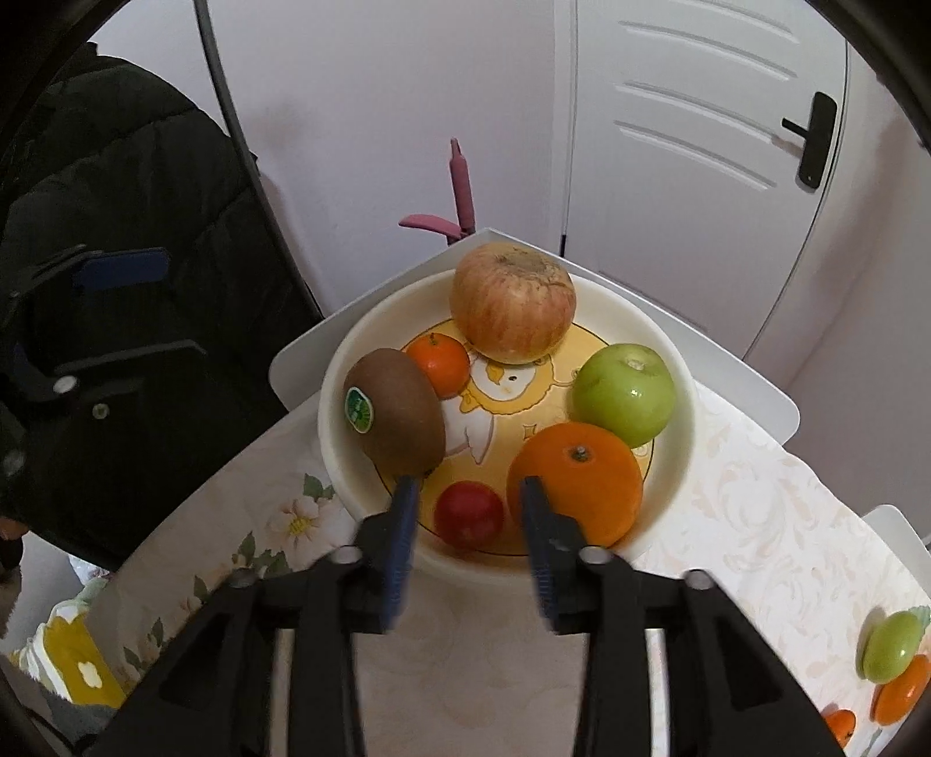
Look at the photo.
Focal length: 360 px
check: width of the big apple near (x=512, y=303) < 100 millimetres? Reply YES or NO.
YES
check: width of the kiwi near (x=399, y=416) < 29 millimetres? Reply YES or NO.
NO
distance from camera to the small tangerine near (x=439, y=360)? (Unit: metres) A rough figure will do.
0.18
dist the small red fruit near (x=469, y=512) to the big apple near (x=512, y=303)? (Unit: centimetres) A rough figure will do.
10
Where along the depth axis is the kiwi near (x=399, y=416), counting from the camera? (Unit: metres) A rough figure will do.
0.15
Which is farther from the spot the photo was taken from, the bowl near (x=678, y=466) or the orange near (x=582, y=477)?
bowl
